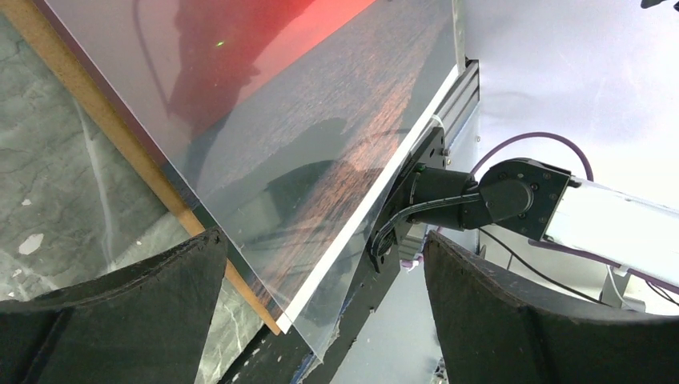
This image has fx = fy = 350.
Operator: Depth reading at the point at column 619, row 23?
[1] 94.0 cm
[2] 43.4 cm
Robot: [2]
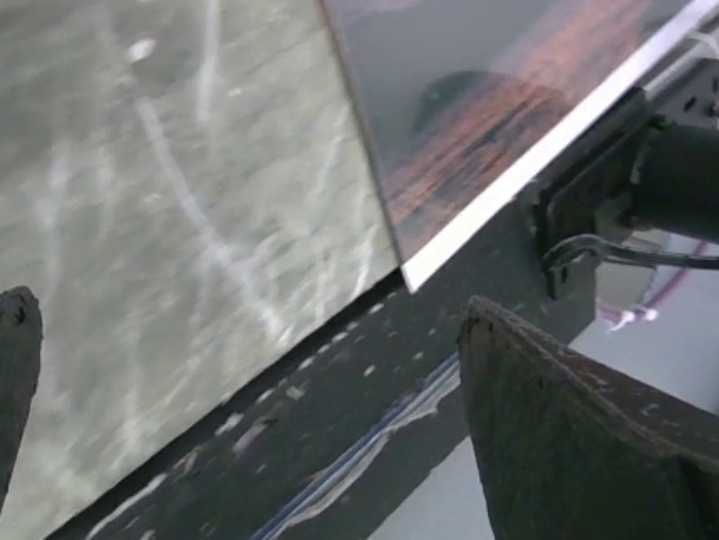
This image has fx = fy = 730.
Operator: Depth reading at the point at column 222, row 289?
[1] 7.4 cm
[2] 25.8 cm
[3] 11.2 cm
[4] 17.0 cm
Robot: [2]
